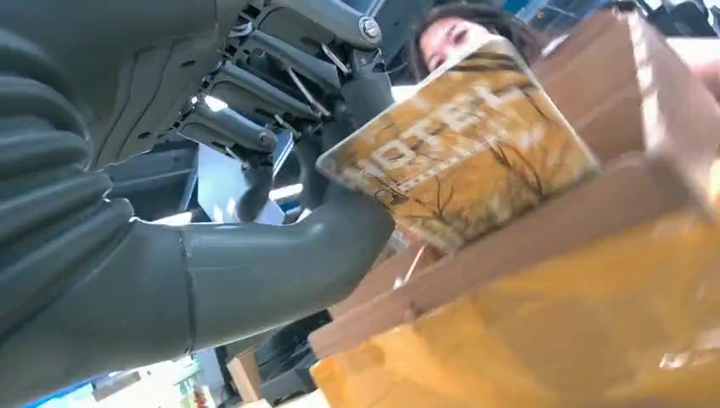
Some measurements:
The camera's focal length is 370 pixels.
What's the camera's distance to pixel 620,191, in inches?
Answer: Somewhere near 3.2 inches.
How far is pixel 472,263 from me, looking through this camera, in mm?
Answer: Estimated at 110 millimeters.
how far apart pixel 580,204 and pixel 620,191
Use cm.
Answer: Around 0.9 centimeters.
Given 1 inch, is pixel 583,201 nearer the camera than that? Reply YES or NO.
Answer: NO
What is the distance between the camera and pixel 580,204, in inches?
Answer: About 3.5 inches from the camera.
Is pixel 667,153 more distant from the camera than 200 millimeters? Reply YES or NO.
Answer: NO
